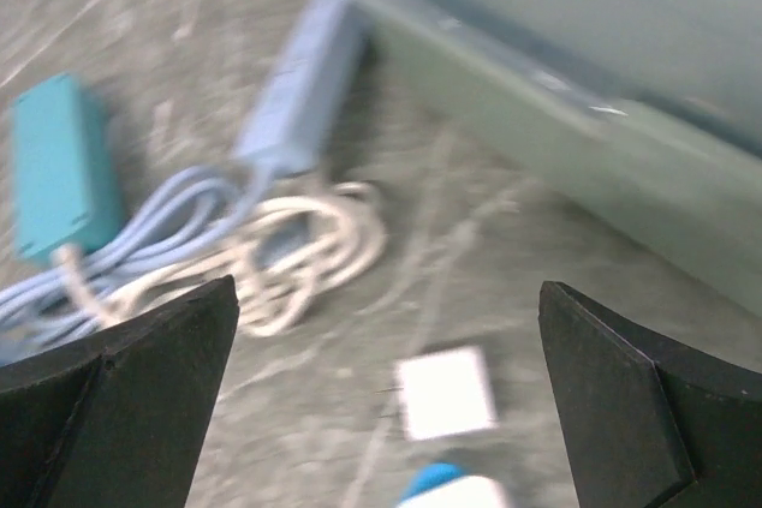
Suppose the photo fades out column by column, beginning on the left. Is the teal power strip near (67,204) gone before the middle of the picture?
yes
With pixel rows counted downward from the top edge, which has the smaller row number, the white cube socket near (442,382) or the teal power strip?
the teal power strip
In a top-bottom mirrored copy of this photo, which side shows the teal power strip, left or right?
left
